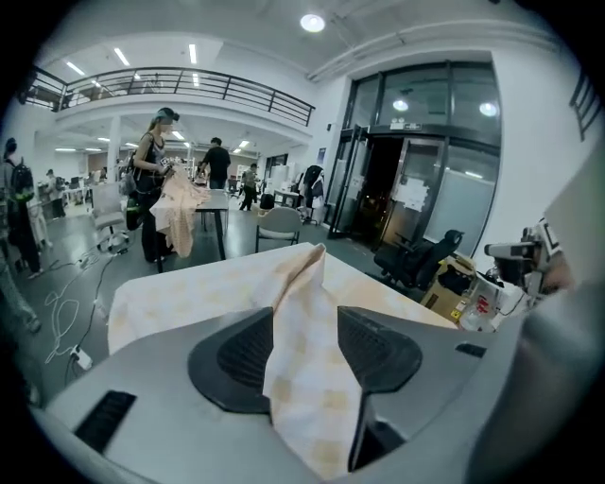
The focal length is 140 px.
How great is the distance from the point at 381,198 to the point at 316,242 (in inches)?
64.91

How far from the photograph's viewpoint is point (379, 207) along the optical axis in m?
2.779

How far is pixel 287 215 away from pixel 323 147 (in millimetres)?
3150

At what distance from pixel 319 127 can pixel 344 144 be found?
3.147 ft

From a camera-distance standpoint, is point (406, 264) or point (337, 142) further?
point (337, 142)

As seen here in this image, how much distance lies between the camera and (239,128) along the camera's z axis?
3175 millimetres

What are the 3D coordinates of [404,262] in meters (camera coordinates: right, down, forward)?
(1.018, 0.229, 1.341)

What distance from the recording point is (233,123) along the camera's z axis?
9.098 feet

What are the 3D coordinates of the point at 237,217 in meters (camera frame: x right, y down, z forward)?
(-1.646, -0.538, 3.137)

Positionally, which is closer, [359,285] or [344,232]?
[359,285]

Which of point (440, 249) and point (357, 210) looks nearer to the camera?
point (440, 249)

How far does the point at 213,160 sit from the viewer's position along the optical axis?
91.34 inches

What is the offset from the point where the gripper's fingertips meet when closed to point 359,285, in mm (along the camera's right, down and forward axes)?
(160, 94, 328)

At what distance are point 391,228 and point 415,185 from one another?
914 mm

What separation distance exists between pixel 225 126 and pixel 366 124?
12.177ft

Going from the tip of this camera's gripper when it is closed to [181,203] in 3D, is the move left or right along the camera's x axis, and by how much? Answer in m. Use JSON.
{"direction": "left", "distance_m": 0.952}

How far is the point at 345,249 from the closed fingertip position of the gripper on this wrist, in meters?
2.715

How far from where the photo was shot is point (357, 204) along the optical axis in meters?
3.074

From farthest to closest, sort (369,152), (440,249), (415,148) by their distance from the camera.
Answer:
(369,152)
(415,148)
(440,249)

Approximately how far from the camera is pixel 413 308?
363 mm

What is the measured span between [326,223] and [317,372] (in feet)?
12.738

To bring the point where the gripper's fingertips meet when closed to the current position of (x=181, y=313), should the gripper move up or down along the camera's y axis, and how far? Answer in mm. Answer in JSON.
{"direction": "down", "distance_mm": 84}

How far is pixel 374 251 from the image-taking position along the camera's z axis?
2.862 metres

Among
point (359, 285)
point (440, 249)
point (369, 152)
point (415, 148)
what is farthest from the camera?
point (369, 152)

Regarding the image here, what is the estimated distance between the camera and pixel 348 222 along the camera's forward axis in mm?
3208

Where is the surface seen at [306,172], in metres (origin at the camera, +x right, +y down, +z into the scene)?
(-0.028, -1.743, 3.437)

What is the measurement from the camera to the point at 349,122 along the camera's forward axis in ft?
10.206
